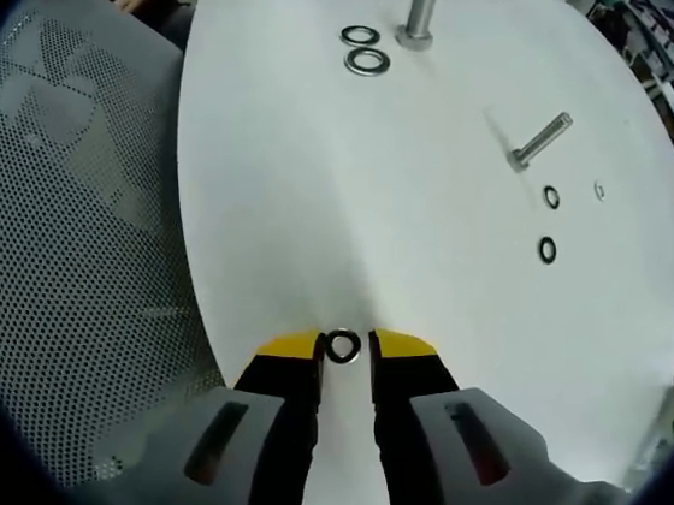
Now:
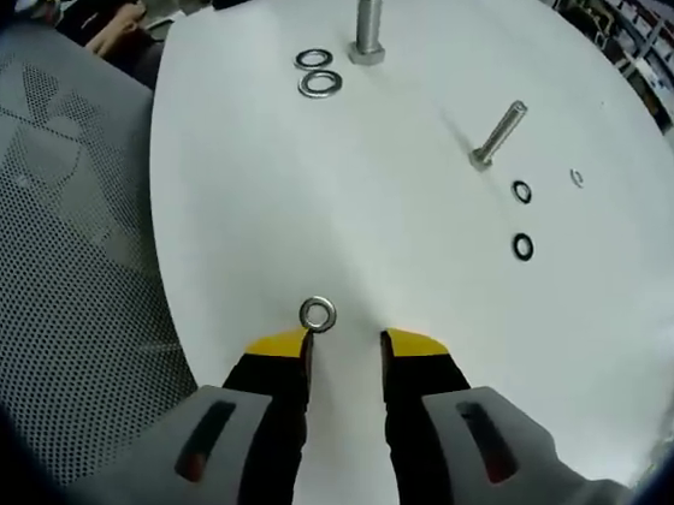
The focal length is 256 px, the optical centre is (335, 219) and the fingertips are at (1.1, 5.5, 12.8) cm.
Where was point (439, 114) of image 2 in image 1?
[482, 112]
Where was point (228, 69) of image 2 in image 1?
[268, 35]
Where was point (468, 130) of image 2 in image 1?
[509, 130]
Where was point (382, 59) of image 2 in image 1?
[429, 46]
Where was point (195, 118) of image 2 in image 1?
[230, 82]
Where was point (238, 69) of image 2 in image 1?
[280, 36]
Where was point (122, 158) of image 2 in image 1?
[139, 117]
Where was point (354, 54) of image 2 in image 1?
[402, 37]
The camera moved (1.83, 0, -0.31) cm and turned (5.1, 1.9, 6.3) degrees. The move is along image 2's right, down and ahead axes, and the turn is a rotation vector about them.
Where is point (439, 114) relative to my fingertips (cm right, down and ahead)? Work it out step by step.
In image 1: (482, 112)
Lens distortion: too large to triangulate
Estimated depth ≈ 17.5 cm
Right of the camera ≈ 8.1 cm
Down from the camera ≈ -8.2 cm
Offset = (right, down, depth) - fingertips = (8.1, -8.2, 17.5) - (1.1, 5.5, 12.8) = (7.0, -13.7, 4.7) cm
Would the fingertips close on that exact spot? no
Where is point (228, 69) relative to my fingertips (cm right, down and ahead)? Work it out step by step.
In image 1: (268, 35)
Lens distortion: too large to triangulate
Estimated depth ≈ 20.8 cm
Right of the camera ≈ -10.9 cm
Down from the camera ≈ -15.2 cm
Offset = (right, down, depth) - fingertips = (-10.9, -15.2, 20.8) - (1.1, 5.5, 12.8) = (-12.0, -20.7, 8.0) cm
Would the fingertips close on that exact spot? no
